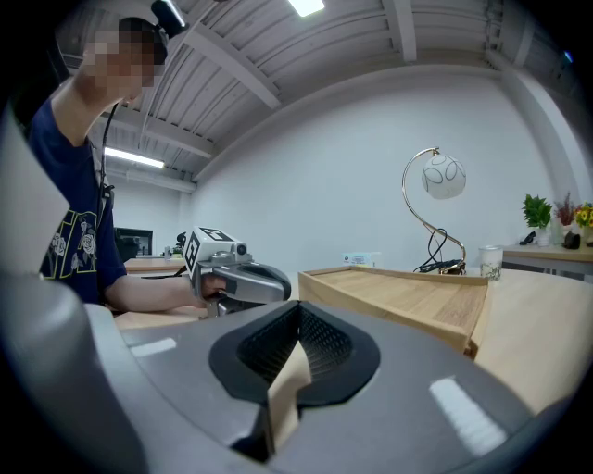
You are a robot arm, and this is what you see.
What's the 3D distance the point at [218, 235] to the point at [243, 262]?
0.071 m.
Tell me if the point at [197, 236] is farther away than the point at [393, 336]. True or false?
True.
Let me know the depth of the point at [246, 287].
0.159 m.
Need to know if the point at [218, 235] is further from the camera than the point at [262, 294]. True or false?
True.
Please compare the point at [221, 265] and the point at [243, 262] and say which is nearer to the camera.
The point at [221, 265].
